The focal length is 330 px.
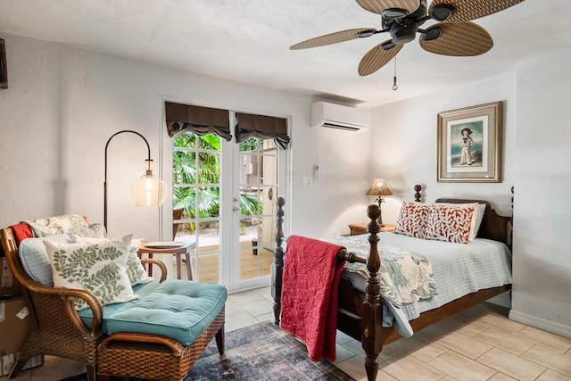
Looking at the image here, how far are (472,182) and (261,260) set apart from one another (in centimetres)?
250

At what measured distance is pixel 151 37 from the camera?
2.50m

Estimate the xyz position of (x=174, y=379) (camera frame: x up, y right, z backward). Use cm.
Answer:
(-97, -57, -167)

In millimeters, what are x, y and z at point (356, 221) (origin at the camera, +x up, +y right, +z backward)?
(-439, 998, -4598)

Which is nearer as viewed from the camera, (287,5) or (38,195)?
(287,5)

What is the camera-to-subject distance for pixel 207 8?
6.76 feet

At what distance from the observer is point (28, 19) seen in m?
2.24

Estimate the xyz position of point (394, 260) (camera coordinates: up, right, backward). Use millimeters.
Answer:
(-479, 753, -2252)

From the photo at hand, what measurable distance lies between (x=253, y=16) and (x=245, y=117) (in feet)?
4.94

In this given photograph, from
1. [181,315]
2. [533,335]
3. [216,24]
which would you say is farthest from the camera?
[533,335]

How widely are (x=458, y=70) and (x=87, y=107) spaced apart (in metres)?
3.42

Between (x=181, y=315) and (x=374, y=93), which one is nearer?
(x=181, y=315)

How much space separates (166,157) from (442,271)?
8.65ft

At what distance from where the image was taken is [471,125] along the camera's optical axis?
353 cm

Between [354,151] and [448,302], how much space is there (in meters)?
2.52

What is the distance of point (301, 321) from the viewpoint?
2355 mm

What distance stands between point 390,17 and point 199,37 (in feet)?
5.30

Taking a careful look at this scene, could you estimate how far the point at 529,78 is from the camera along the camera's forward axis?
288 centimetres

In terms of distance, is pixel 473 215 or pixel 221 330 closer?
pixel 221 330

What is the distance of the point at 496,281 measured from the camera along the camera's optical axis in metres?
2.88

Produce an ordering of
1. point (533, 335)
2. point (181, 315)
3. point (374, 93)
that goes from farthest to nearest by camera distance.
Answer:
point (374, 93)
point (533, 335)
point (181, 315)

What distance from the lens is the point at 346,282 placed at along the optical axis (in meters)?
2.18

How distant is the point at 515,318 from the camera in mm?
2959
